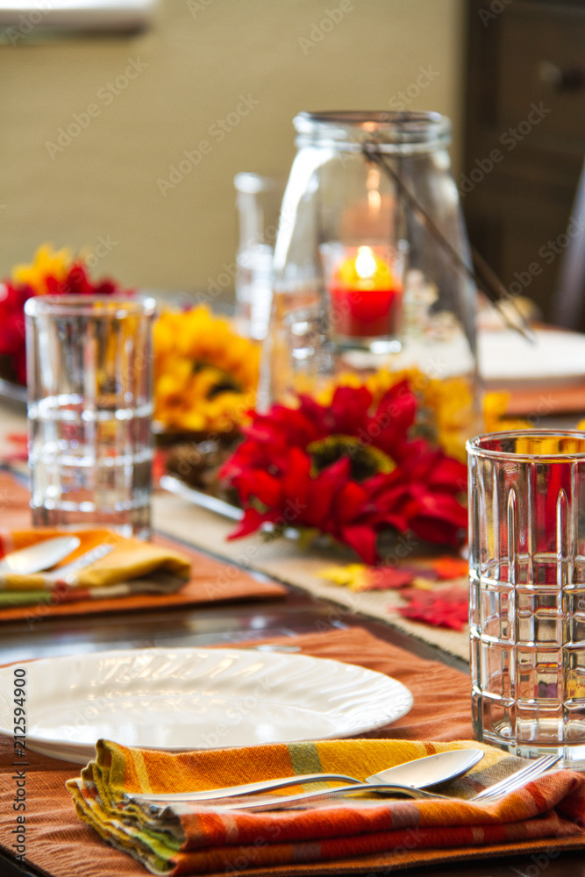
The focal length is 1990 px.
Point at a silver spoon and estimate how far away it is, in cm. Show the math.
Position in the image: (393, 775)
Opposite edges: (127, 796), (482, 757)
Size in the image = sqrt((482 - 127)^2 + (796 - 757)^2) = 357 px
Actual size ≈ 16.2 cm
Depth = focal length * actual size / size in the image = 1990 * 16.2 / 357 = 90.3 cm
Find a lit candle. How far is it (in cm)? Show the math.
Position in the image: (364, 296)
Opposite edges: (362, 246), (366, 337)
Size in the image = sqrt((366 - 362)^2 + (337 - 246)^2) = 91 px
Actual size ≈ 6.5 cm
Depth = focal length * actual size / size in the image = 1990 * 6.5 / 91 = 142.1 cm
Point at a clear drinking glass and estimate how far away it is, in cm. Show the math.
Position in the image: (89, 411)
Opposite edges: (86, 295), (95, 524)
Size in the image = sqrt((95 - 86)^2 + (524 - 295)^2) = 229 px
Actual size ≈ 14.8 cm
Depth = focal length * actual size / size in the image = 1990 * 14.8 / 229 = 128.6 cm
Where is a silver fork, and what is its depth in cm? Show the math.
Position in the image: (383, 787)
Opposite edges: (162, 804), (559, 759)
Size in the image = sqrt((559 - 162)^2 + (804 - 759)^2) = 400 px
Actual size ≈ 17.8 cm
Depth = focal length * actual size / size in the image = 1990 * 17.8 / 400 = 88.6 cm
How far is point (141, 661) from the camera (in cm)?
104.1
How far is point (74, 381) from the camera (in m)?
1.283
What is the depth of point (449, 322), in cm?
140.4
